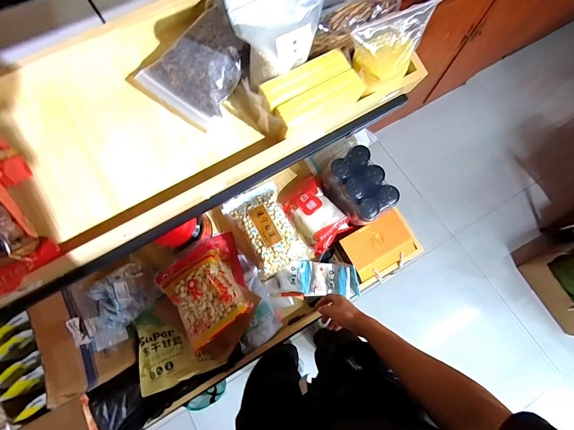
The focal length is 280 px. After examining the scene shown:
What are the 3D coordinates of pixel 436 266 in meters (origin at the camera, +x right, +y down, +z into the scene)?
(0.765, 0.265, 1.438)

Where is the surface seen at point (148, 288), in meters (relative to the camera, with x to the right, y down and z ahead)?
(-0.362, 0.193, 0.733)

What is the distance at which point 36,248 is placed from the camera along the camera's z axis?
41.4 centimetres

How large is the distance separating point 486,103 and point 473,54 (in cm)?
31.8

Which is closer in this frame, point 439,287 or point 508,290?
point 508,290

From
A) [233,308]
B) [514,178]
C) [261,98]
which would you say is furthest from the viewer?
[514,178]

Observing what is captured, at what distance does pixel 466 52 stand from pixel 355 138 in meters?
0.861

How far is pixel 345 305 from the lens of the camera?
1.967 feet

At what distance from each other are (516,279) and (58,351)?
166.2 cm

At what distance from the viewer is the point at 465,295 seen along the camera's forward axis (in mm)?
1374

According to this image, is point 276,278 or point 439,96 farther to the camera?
point 439,96

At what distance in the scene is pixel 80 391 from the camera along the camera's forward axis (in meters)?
0.540

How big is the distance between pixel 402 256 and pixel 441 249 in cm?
77.3

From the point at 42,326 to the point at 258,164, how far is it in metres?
0.490

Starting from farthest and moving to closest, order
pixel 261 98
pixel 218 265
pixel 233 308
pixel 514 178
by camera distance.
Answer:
pixel 514 178
pixel 218 265
pixel 233 308
pixel 261 98

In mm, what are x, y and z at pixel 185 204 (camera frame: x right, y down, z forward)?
(-168, -17, 461)

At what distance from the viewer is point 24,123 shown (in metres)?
0.468

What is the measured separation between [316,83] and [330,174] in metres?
0.320

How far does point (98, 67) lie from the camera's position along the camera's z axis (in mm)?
490

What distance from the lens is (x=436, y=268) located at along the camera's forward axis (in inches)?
56.63

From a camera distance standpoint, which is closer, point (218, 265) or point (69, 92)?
point (69, 92)

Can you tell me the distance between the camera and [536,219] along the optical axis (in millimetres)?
1318

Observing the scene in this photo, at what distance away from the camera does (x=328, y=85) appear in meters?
0.449
